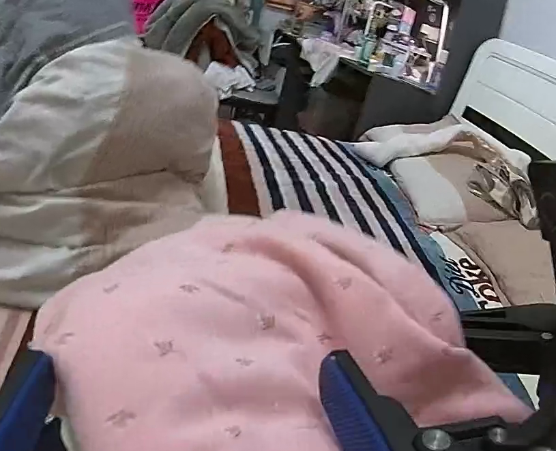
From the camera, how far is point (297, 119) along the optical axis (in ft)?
8.414

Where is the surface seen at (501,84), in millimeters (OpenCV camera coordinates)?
(915, -551, 1432)

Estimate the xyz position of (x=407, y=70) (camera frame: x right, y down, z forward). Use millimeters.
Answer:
(658, -744, 1884)

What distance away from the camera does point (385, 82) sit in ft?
5.241

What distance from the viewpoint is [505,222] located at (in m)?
1.059

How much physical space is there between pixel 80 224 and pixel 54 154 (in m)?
0.096

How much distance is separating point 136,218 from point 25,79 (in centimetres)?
23.7

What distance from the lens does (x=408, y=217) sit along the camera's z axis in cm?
110.6

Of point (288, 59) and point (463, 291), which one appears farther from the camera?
point (288, 59)

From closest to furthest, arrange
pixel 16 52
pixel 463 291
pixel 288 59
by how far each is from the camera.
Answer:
pixel 16 52
pixel 463 291
pixel 288 59

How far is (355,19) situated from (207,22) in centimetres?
105.0

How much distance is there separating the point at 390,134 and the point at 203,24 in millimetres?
988

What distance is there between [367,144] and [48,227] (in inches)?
44.89

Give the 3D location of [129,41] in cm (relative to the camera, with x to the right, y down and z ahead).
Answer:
(-19.6, -26.3, 52.1)

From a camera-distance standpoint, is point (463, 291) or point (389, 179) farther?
point (389, 179)

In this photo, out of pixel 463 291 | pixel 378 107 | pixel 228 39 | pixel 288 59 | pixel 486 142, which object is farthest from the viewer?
pixel 288 59

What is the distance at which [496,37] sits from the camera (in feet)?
5.180

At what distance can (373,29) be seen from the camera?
220.3 cm

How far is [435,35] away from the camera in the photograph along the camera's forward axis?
1912 millimetres

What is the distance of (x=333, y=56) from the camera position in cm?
185.9

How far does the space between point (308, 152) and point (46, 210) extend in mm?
980

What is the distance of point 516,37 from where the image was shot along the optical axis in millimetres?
1487

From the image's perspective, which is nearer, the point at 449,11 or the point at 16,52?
the point at 16,52
